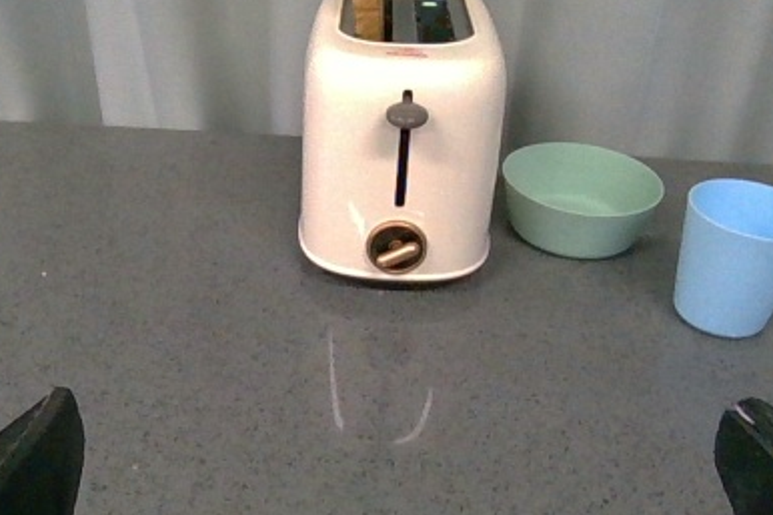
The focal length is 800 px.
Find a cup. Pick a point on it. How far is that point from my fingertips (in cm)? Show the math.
Where the fingertips would meet: at (391, 422), depth ≈ 10.2 cm
Cup: at (737, 283), depth ≈ 49.1 cm
Ahead = object depth − fingertip depth = 49.1 − 10.2 = 38.9 cm
Right of the fingertips ≈ 24.8 cm
Down from the fingertips ≈ -0.3 cm
Straight-line distance = √(ahead² + right² + down²) = √(38.9² + 24.8² + (-0.3)²) = 46.1 cm
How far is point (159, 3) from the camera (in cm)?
71.4
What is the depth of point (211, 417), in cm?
44.8
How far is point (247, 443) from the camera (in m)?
0.431
